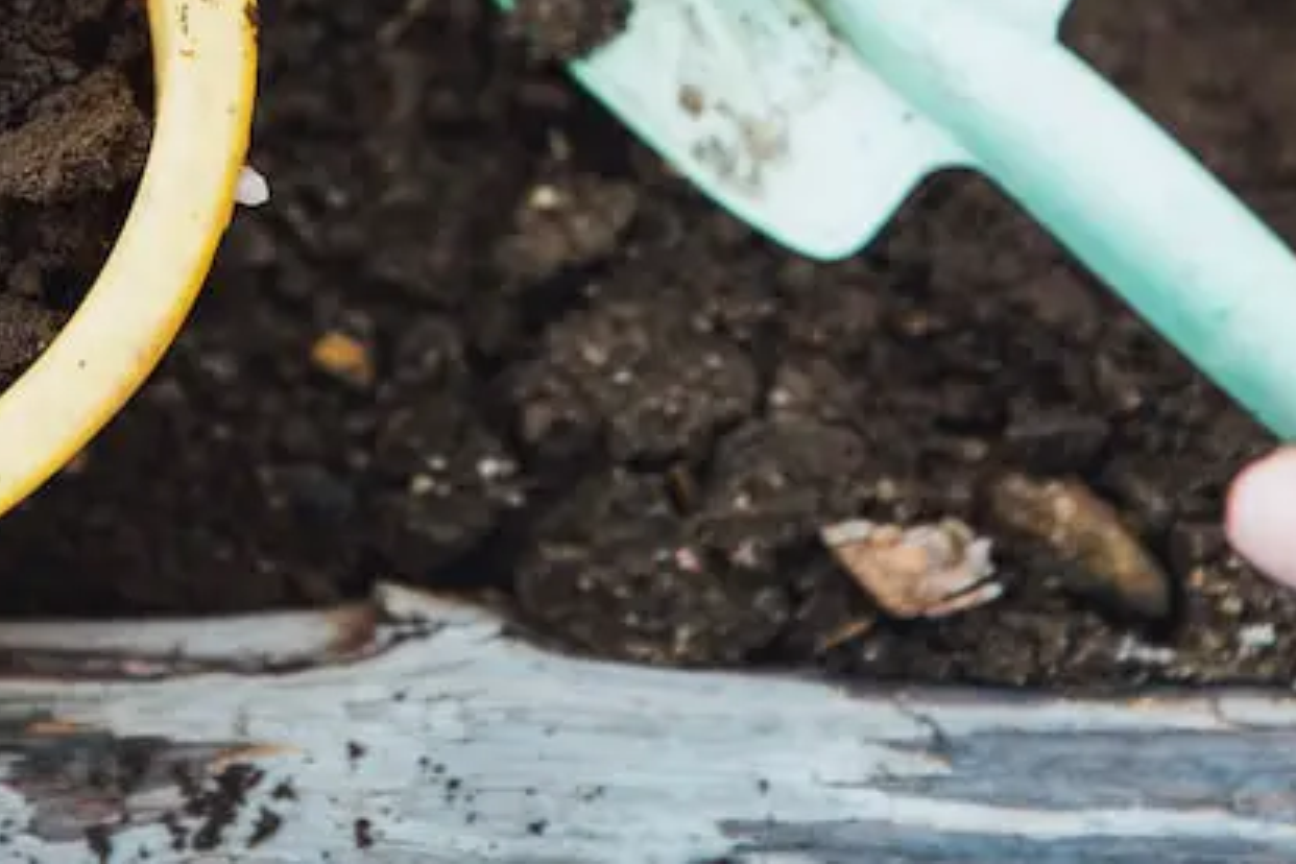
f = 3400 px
Operator: Could you estimate how far the dry leaf fragment at 915,568 is from the camera? Give it in m. Tell me briefly.
Robot: The z-distance from the camera to the dry leaf fragment at 915,568 is 0.462 meters.
Operator: Jaw opening for the dry leaf fragment at 915,568? Give it in m. Tell me briefly.
Robot: Edge to edge, the dry leaf fragment at 915,568 spans 0.013 meters.
Operator: I'm curious how long the small stone at 1084,543 is. Give it in m. Tell me briefly.
Robot: The actual length of the small stone at 1084,543 is close to 0.030 meters.
Operator: length the dry leaf fragment at 915,568 please
Give it in m. Tell me briefly.
Robot: Taking its longest dimension, the dry leaf fragment at 915,568 measures about 0.025 meters.
